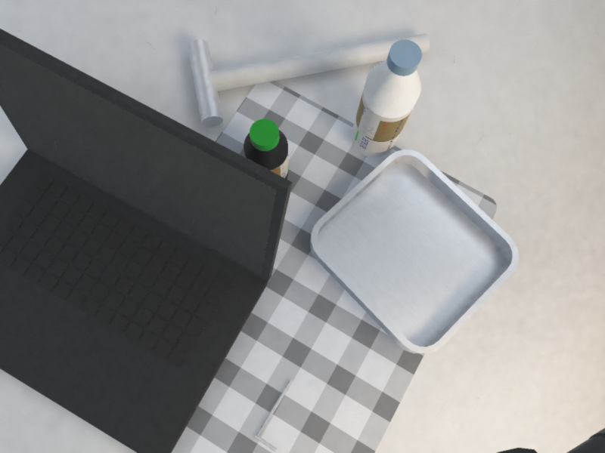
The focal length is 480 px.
Which one is more distant from the lens: the bottle at (387, 100) or the tray at (414, 251)?
=> the tray
What distance is there between the bottle at (387, 100) and the hammer at (277, 69)? Answer in m.
=> about 0.187 m
Pixel (224, 445) or the hammer at (277, 69): which one is farther away from the camera?
=> the hammer at (277, 69)
Relative to pixel (217, 307), how far back does pixel (66, 18) sit? Answer in m.
=> about 0.103 m
